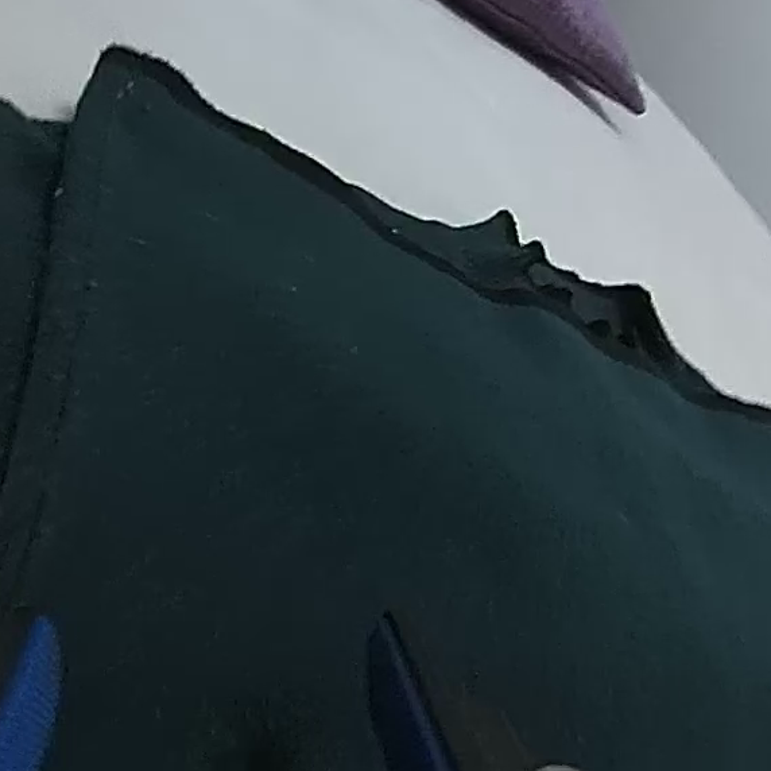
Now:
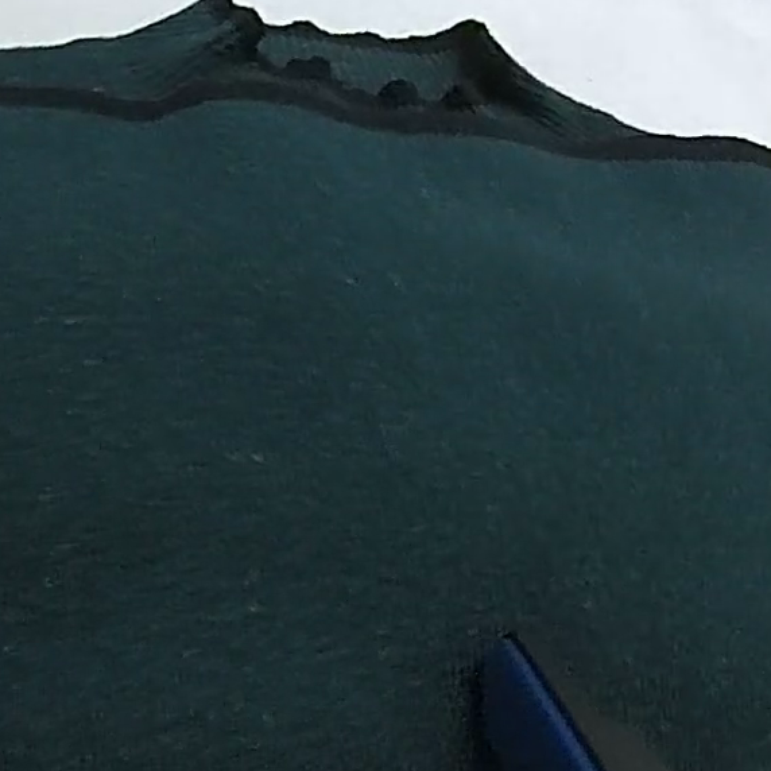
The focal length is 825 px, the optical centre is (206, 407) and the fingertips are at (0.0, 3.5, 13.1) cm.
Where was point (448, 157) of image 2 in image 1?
[635, 380]
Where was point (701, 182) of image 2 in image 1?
[750, 434]
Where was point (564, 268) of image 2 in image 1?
[696, 467]
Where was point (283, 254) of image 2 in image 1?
[565, 421]
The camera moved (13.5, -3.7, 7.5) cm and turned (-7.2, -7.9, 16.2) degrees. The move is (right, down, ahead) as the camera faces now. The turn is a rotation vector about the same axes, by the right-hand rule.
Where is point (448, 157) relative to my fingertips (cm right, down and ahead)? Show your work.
In image 1: (635, 380)
Lens distortion: too large to triangulate
Estimated depth ≈ 19.2 cm
Right of the camera ≈ 6.0 cm
Down from the camera ≈ -6.2 cm
Offset = (right, down, depth) − fingertips = (6.0, -6.2, 19.2) − (0.0, 3.5, 13.1) = (6.0, -9.7, 6.1) cm
Would closing now pinch that exact spot? no
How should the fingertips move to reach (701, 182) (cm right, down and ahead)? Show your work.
In image 1: (750, 434)
Lens distortion: too large to triangulate
Estimated depth ≈ 21.3 cm
Right of the camera ≈ 15.1 cm
Down from the camera ≈ -6.9 cm
Offset = (right, down, depth) − fingertips = (15.1, -6.9, 21.3) − (0.0, 3.5, 13.1) = (15.1, -10.4, 8.2) cm
Would closing now pinch that exact spot? no
